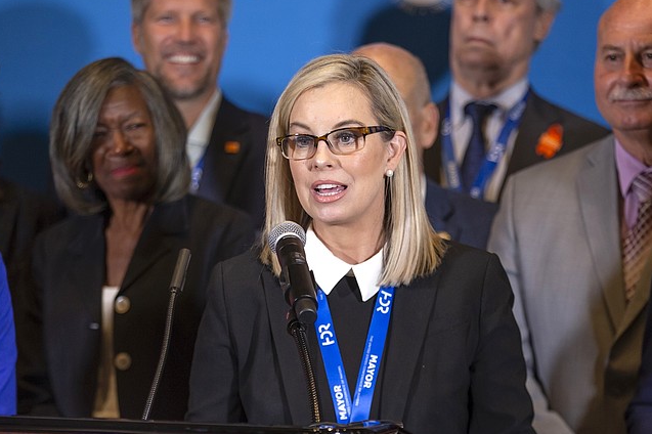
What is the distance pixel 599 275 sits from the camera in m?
7.29

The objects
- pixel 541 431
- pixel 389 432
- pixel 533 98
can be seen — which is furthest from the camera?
pixel 533 98

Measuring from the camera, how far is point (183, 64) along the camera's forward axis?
933cm

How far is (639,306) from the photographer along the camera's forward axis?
6.91 meters

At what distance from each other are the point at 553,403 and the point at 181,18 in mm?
2722

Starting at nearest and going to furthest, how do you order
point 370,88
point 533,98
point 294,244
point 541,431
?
point 294,244 → point 370,88 → point 541,431 → point 533,98

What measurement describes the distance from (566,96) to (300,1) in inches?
47.5

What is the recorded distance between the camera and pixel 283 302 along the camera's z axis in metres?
5.41

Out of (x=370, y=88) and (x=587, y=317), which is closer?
(x=370, y=88)

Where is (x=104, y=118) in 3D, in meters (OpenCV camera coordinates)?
(-0.75, -0.34, 7.70)

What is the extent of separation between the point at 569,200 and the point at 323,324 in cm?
254

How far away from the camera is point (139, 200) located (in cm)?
777

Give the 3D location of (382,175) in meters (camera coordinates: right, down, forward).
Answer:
(0.14, -0.10, 5.55)

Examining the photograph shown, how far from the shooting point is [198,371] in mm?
5423

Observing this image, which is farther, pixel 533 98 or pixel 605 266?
pixel 533 98

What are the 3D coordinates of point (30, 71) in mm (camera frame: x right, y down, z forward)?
(-1291, -637, 9884)

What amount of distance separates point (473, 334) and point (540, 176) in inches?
101

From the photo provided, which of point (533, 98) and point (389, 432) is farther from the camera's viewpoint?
point (533, 98)

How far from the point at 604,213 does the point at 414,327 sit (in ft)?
7.26

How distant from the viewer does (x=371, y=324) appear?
5.27 m

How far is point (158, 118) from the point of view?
7707mm

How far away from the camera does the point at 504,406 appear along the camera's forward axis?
521cm

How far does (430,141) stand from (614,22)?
1.35 m
